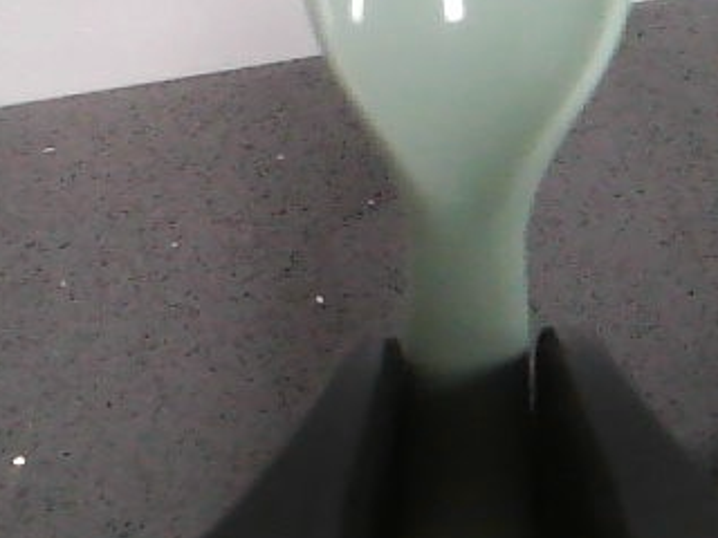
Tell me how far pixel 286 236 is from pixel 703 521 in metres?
0.45

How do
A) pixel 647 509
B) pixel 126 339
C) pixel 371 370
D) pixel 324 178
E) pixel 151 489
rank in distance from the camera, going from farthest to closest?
pixel 324 178 → pixel 126 339 → pixel 151 489 → pixel 371 370 → pixel 647 509

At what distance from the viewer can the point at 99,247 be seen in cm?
53.5

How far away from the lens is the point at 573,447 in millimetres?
94

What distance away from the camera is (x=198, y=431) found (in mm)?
482

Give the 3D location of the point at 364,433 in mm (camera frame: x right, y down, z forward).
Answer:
(1, 14, 96)

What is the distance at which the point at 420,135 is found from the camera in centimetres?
11.5

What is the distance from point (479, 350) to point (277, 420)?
374 millimetres

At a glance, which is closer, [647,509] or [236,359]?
[647,509]

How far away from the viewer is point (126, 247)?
1.751ft

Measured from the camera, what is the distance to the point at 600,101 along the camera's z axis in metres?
0.56

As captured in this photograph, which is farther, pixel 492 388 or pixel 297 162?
pixel 297 162

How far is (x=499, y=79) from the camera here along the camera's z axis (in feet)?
0.39

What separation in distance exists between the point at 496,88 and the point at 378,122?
13 mm

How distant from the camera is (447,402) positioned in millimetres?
114

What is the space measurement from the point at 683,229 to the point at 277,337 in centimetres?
19.4

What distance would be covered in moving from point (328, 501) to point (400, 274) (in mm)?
433

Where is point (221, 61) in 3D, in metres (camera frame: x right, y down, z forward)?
(-0.073, -0.109, 0.585)

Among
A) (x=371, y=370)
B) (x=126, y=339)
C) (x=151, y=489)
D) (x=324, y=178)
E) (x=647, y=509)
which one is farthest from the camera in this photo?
(x=324, y=178)

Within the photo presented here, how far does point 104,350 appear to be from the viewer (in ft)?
1.66

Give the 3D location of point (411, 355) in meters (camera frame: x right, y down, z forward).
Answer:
(0.005, 0.009, 0.118)

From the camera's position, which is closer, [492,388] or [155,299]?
[492,388]

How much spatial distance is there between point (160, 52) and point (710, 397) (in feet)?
1.04
